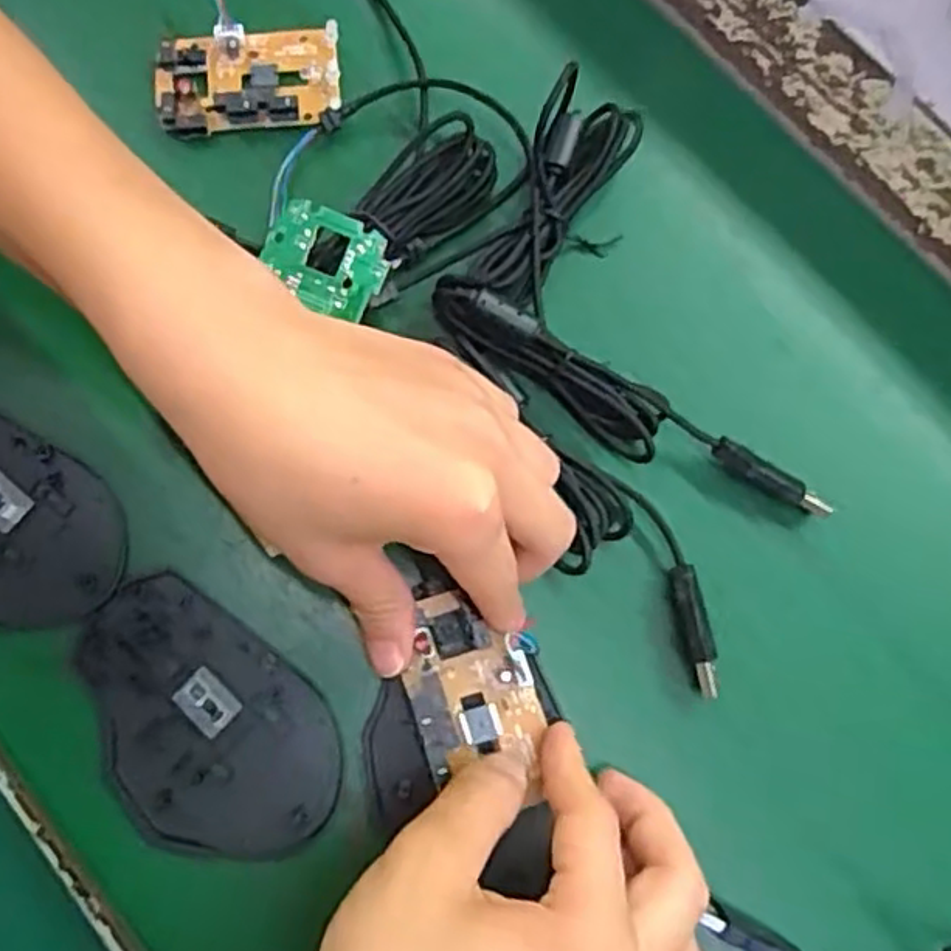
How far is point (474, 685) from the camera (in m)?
0.31
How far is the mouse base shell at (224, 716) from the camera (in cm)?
32.3
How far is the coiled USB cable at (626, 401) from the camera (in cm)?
33.9
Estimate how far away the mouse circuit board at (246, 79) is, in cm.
37.6
